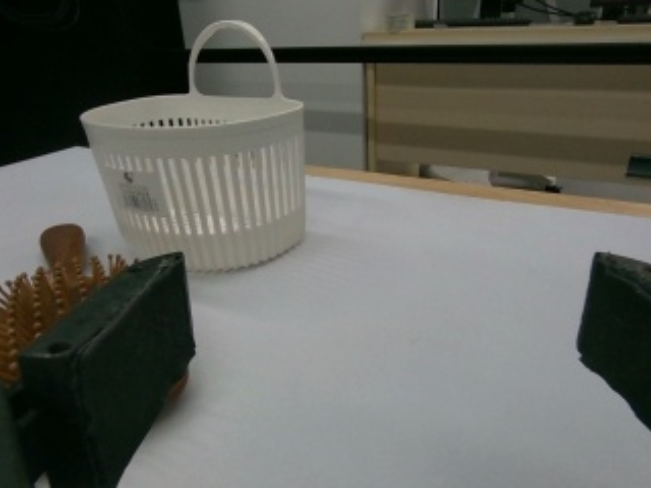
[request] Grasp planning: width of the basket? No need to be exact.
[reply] The basket: about 15 centimeters.
